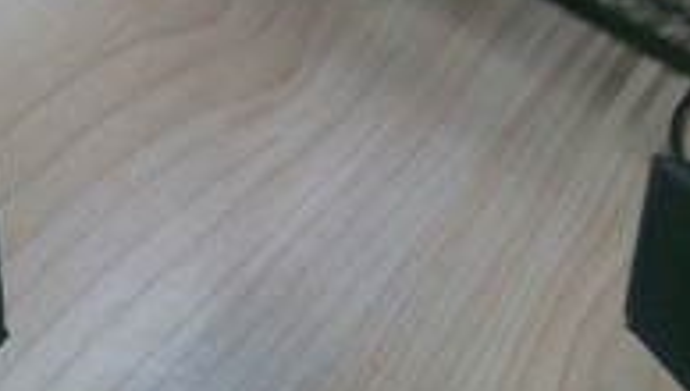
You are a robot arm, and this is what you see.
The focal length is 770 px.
Input: Which is the more faraway one, the point at 1,136 or the point at 545,69? Answer in a sentence.
Output: The point at 545,69 lies farther out.
Input: Is the separation between the point at 87,55 and the camera under 8cm?
Output: no
Input: Is it more than 10cm from the camera to the point at 421,58?
Output: yes
Input: how far is the point at 87,55 from the point at 545,69 in real life
In cm, please. Round it. Answer in a sentence.
Output: I get 12cm.
